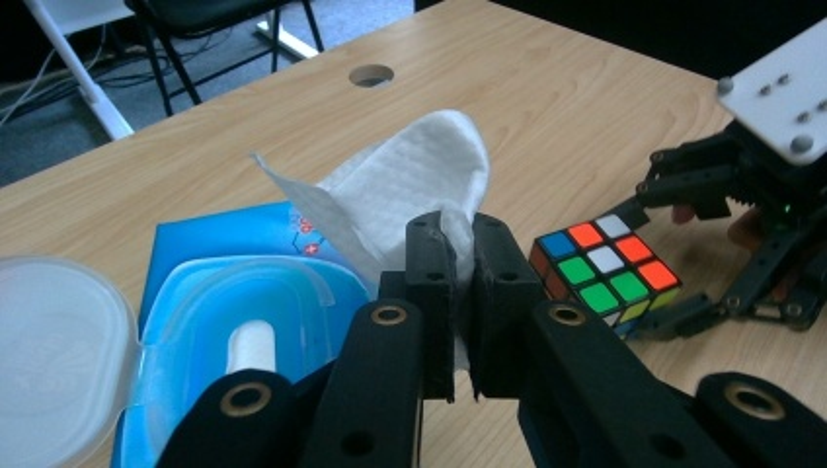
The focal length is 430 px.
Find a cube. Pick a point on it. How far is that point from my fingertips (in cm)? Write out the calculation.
Where the fingertips would meet: pixel (449, 262), depth ≈ 11.4 cm
Cube: pixel (595, 264), depth ≈ 22.1 cm
Forward = object depth − fingertip depth = 22.1 − 11.4 = 10.7 cm
Right of the fingertips ≈ 8.6 cm
Down from the fingertips ≈ 0.8 cm
Straight-line distance = √(forward² + right² + down²) = √(10.7² + 8.6² + 0.8²) = 13.8 cm
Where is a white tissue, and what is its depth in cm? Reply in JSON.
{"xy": [359, 215], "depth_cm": 11.5}
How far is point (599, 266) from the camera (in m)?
0.221
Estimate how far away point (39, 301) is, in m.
0.163
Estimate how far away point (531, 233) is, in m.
0.312
